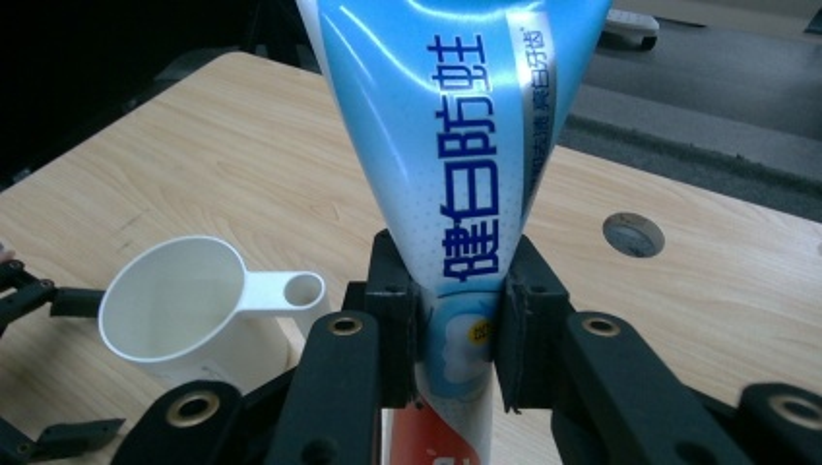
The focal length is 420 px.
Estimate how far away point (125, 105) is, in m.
1.45
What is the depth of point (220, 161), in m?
0.43
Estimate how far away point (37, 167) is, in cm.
129.8
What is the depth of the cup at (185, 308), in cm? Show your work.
Real span ~ 10.2 cm
Edge pixels: (111, 282), (283, 343)
Span in the image = sqrt((283 - 111)**2 + (343 - 282)**2) = 182 px
Distance from the camera = focal length * real span / span in the image = 420 * 10.2 / 182 = 23.5 cm
